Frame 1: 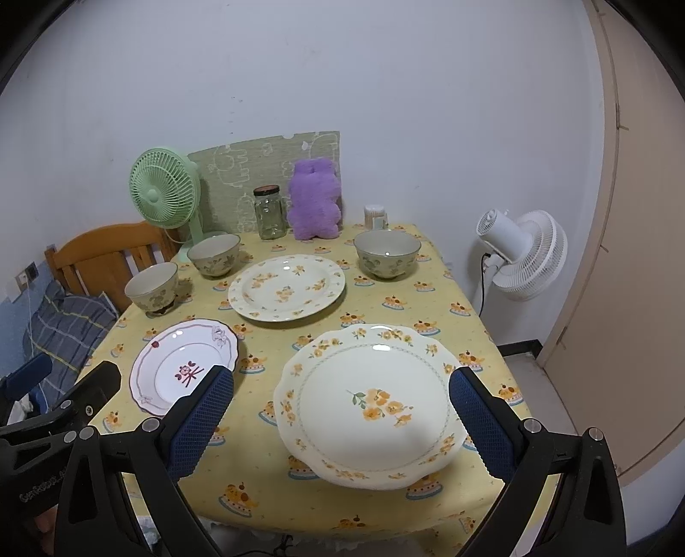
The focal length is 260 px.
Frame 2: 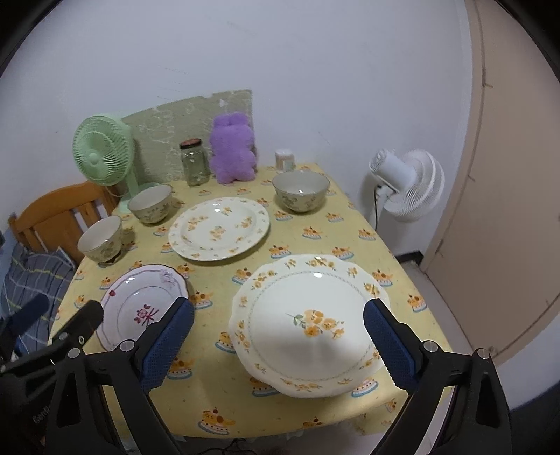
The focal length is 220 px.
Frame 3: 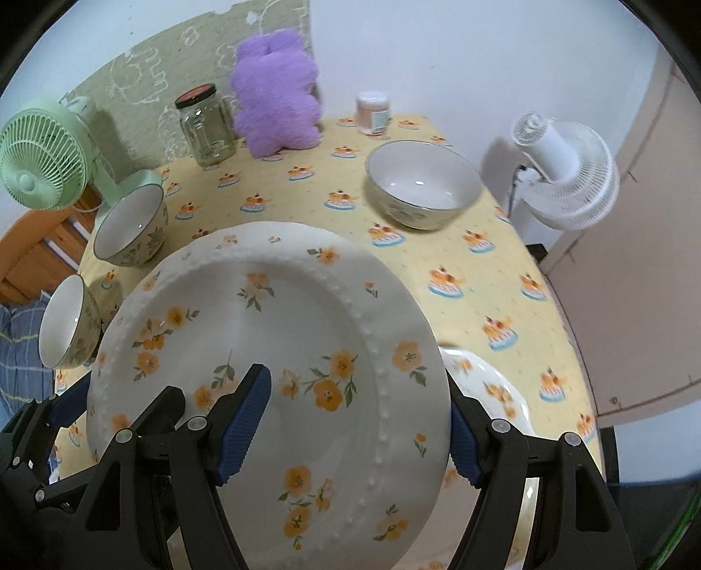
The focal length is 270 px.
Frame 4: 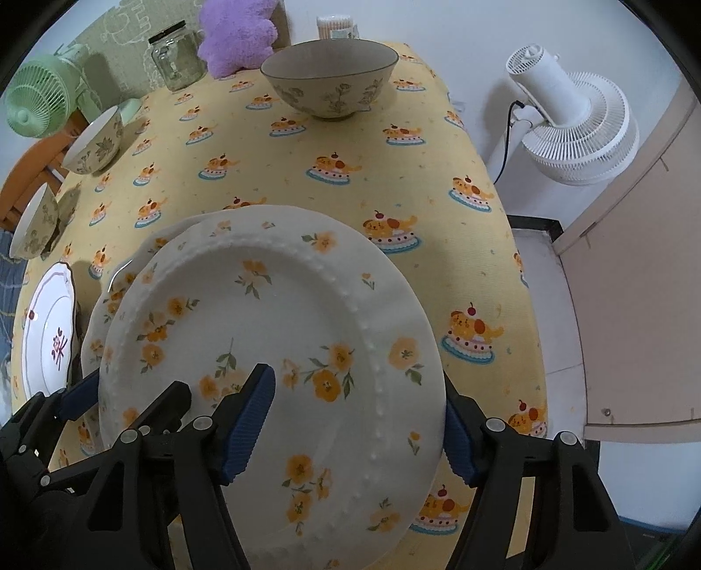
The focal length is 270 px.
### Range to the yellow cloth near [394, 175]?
Roughly 7.8 inches.

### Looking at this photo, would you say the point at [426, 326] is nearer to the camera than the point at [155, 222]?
Yes

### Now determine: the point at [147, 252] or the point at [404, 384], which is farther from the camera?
The point at [147, 252], by depth.

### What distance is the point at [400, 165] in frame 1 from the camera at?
It's roughly 26.4 inches from the lens.

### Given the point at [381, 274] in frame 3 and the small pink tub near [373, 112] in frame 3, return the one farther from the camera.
The more distant is the small pink tub near [373, 112] in frame 3.

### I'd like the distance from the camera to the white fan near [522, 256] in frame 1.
23.5 inches, roughly.

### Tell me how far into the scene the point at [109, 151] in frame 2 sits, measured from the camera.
Around 14.9 inches.

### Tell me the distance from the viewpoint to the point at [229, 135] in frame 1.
23.5 inches.

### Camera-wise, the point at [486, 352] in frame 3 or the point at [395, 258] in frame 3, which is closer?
I'd say the point at [486, 352] in frame 3.

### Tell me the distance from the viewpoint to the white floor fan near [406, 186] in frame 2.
Looks like 24.8 inches.

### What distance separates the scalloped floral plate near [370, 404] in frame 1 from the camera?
Around 10.9 inches.

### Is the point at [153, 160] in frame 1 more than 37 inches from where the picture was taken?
No

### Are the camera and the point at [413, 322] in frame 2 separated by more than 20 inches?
No

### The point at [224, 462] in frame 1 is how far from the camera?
About 8.6 inches.

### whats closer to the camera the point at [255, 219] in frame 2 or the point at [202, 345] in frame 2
Closer: the point at [202, 345] in frame 2

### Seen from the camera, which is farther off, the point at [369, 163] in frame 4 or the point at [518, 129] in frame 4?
I'd go with the point at [518, 129] in frame 4.

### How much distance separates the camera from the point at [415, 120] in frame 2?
Maybe 26.6 inches.

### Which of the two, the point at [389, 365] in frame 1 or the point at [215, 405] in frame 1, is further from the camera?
It's the point at [389, 365] in frame 1.

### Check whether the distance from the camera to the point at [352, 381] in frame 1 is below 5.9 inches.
No

